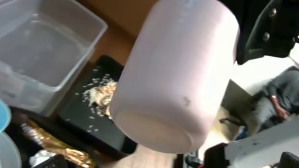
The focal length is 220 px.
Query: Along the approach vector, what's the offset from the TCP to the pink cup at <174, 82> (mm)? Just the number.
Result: 27
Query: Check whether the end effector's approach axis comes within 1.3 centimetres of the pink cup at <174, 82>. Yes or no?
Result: no
